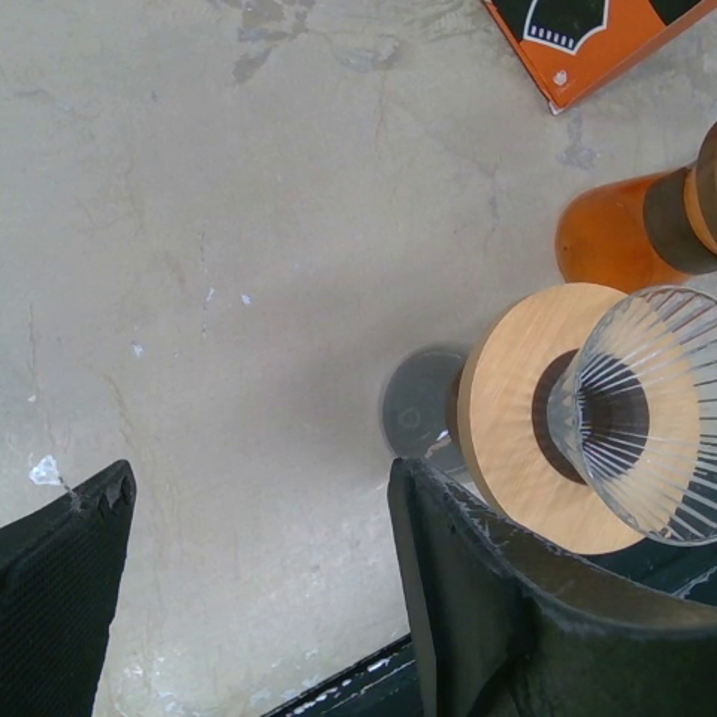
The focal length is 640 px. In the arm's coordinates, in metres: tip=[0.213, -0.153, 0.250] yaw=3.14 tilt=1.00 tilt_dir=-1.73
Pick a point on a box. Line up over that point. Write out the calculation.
Box: at (577, 38)
Going straight down, the gripper lands at: (196, 464)
Gap right in the picture ≈ 0.236 m
Gap up in the picture ≈ 0.277 m
Picture right, in the arm's axes = (cos(yaw), sin(yaw)) = (cos(3.14), sin(3.14)) = (-1.000, 0.002)
Picture up, in the arm's axes = (-sin(yaw), cos(yaw)) = (-0.002, -1.000)
Move = gap right × picture right + gap up × picture up = 0.236 × (-1.000, 0.002) + 0.277 × (-0.002, -1.000) = (-0.237, -0.277) m
Target = tip + move = (0.213, -0.153) + (-0.237, -0.277) = (-0.024, -0.430) m
Distance to move = √((-0.237)² + (-0.277)²) = 0.365 m
Lined up already (within 0.02 m)? 0.365 ≥ 0.02, so no
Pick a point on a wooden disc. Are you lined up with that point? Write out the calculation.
Wooden disc: at (542, 496)
Going straight down, the gripper lands at: (196, 464)
Gap right in the picture ≈ 0.136 m
Gap up in the picture ≈ -0.013 m
Picture right, in the arm's axes = (cos(yaw), sin(yaw)) = (cos(3.14), sin(3.14)) = (-1.000, 0.002)
Picture up, in the arm's axes = (-sin(yaw), cos(yaw)) = (-0.002, -1.000)
Move = gap right × picture right + gap up × picture up = 0.136 × (-1.000, 0.002) + (-0.013) × (-0.002, -1.000) = (-0.136, 0.013) m
Target = tip + move = (0.213, -0.153) + (-0.136, 0.013) = (0.077, -0.140) m
Distance to move = √((-0.136)² + 0.013²) = 0.137 m
Lined up (within 0.02 m)? 0.137 ≥ 0.02, so no
